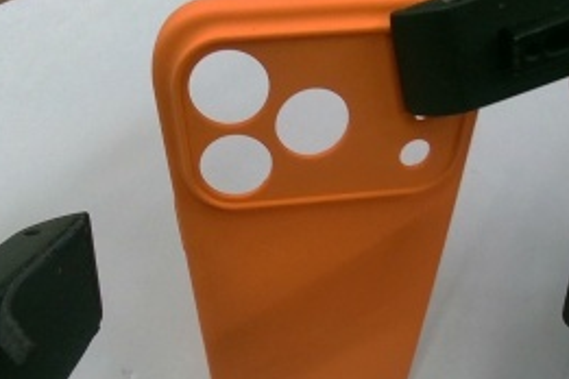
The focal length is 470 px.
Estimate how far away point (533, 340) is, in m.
0.241
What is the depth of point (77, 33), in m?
0.327
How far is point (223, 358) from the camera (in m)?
0.155
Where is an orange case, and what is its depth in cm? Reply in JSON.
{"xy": [315, 249], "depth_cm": 12.8}
